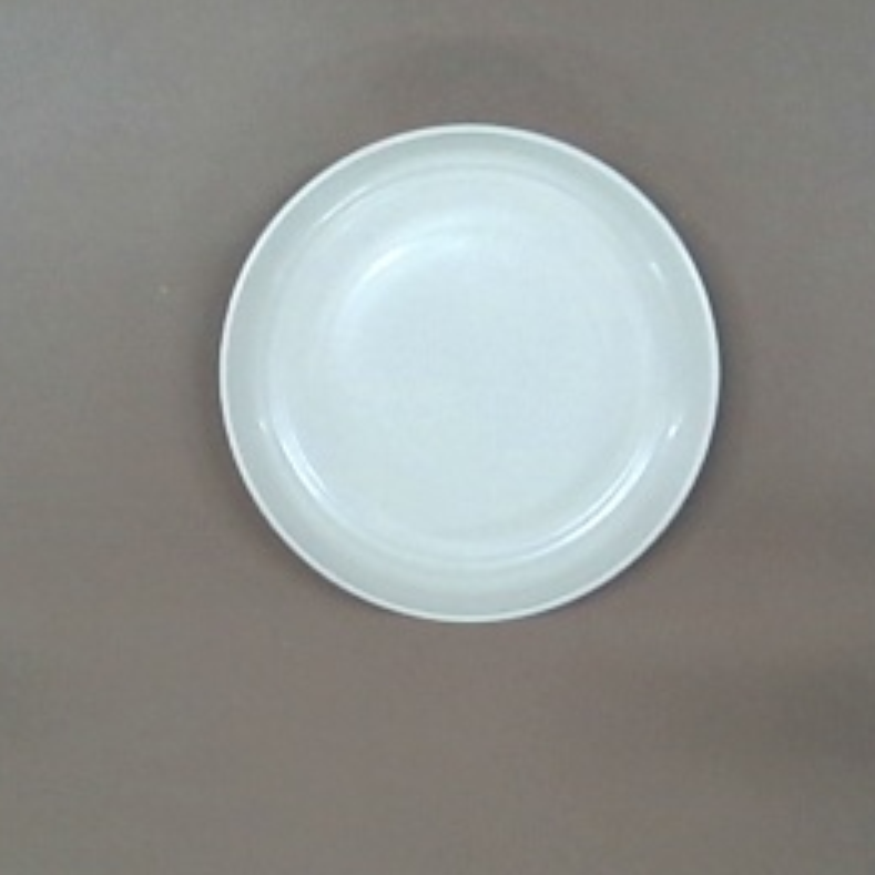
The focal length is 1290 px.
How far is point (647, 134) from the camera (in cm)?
51.7
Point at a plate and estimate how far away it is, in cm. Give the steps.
Position in the image: (467, 341)
Endpoints: (221, 374), (716, 374)
Size in pixels = 716 - 221 = 495 px
Physical size ≈ 19.8 cm
Distance = focal length * physical size / size in pixels = 1290 * 19.8 / 495 = 51.6 cm
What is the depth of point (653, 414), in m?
0.53
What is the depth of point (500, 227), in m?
0.52
